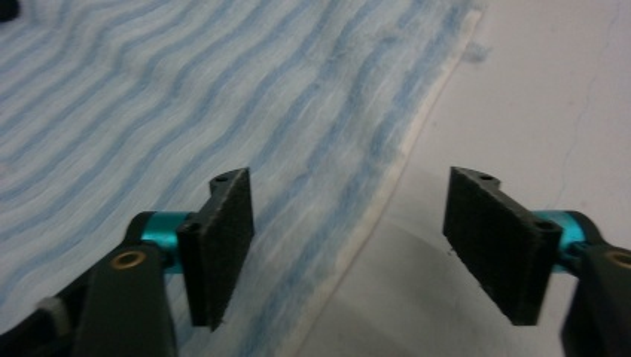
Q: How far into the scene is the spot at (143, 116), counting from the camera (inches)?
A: 6
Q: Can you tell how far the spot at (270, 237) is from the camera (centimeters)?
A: 11
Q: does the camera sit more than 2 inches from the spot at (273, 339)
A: Yes
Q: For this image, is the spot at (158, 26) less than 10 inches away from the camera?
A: Yes
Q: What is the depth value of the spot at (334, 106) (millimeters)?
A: 137
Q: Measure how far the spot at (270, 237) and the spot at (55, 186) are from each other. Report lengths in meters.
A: 0.09
